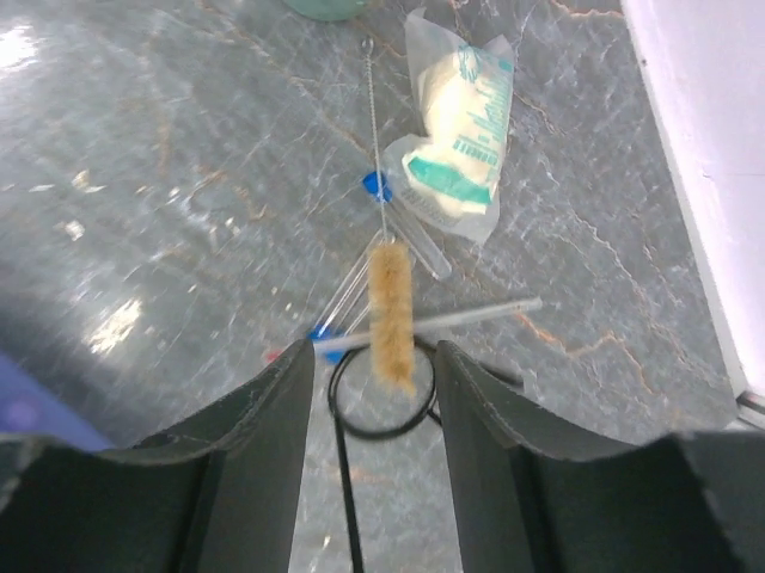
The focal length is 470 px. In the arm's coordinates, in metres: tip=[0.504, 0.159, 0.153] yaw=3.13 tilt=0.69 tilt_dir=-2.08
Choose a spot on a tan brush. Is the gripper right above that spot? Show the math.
Tan brush: pixel (391, 322)
Where the gripper would land: (288, 265)
Offset right in the picture ≈ 0.052 m
Offset up in the picture ≈ -0.033 m
Picture right, in the arm's axes = (cos(yaw), sin(yaw)) = (cos(3.13), sin(3.13)) = (-1.000, 0.012)
Picture up, in the arm's axes = (-sin(yaw), cos(yaw)) = (-0.012, -1.000)
Move = offset right · picture right + offset up · picture up = 0.052 · (-1.000, 0.012) + (-0.033) · (-0.012, -1.000) = (-0.052, 0.034) m
Goal = tip + move = (0.504, 0.159) + (-0.052, 0.034) = (0.452, 0.193) m
Distance to move = √((-0.052)² + 0.034²) = 0.062 m
Lined up (within 0.02 m)? 0.062 ≥ 0.02, so no
